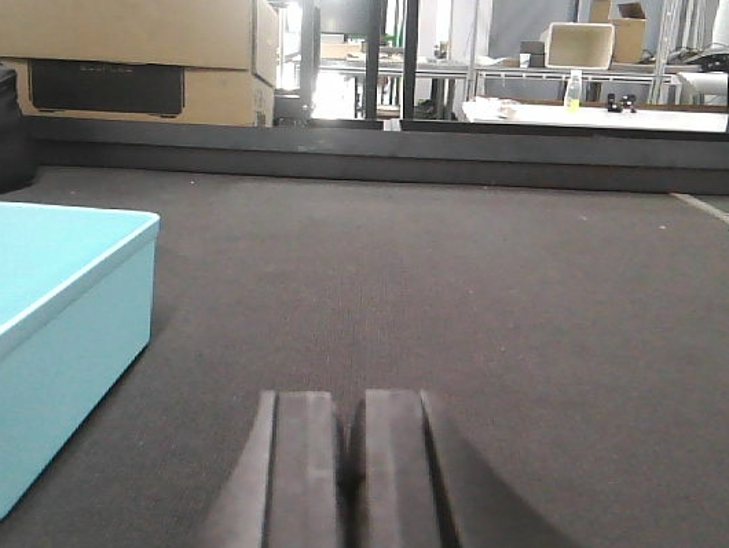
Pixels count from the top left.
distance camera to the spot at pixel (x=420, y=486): 9.1cm
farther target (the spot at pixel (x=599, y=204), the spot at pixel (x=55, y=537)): the spot at pixel (x=599, y=204)
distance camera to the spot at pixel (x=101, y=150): 111.9cm
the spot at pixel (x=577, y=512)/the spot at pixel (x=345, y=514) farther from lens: the spot at pixel (x=577, y=512)
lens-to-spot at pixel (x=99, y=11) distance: 105.6cm
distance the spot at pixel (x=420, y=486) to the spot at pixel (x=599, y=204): 92.9cm
